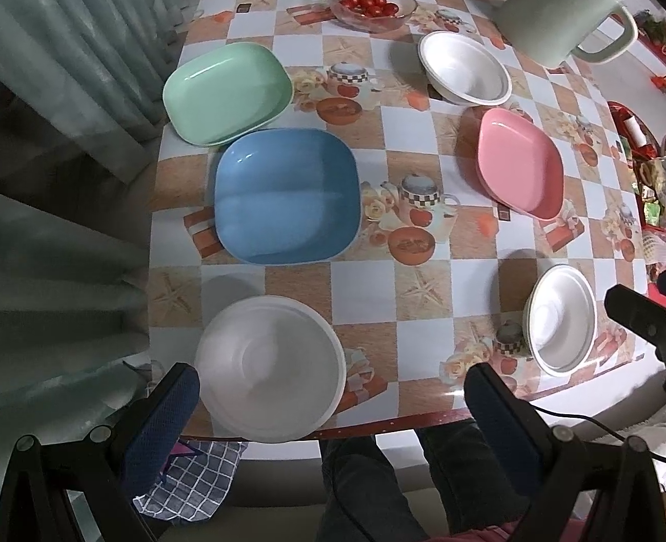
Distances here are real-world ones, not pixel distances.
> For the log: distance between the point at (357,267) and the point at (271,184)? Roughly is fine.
approx 0.12 m
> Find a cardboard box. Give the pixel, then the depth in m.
This image doesn't seem to have a cardboard box in it.
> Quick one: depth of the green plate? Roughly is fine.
Somewhere near 0.31 m.
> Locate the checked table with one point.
(390,142)
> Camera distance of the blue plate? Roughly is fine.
Looks like 0.31 m.
